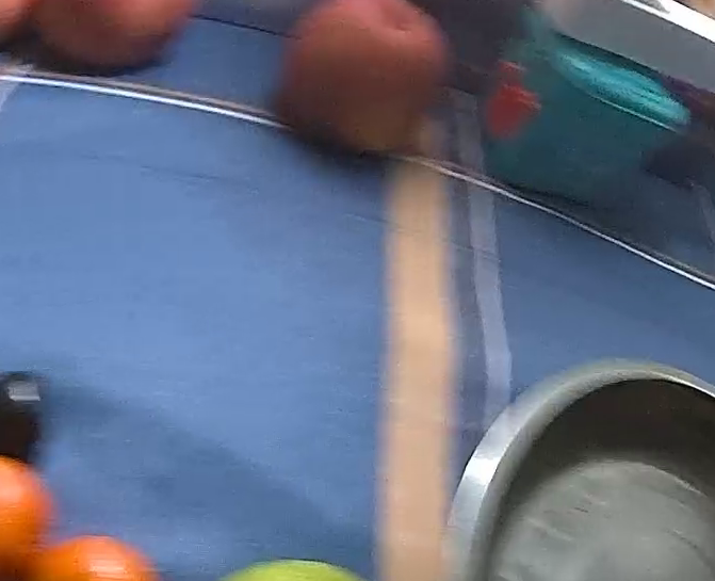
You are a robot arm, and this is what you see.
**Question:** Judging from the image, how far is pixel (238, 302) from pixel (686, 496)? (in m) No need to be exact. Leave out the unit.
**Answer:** 0.22

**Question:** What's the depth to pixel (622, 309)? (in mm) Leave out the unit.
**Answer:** 330

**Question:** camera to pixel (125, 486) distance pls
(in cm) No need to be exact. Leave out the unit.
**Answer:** 19

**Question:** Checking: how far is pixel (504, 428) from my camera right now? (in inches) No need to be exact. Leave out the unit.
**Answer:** 9

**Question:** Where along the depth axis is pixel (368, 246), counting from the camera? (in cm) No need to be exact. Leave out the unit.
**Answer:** 28

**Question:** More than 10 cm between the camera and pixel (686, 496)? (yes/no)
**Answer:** Yes

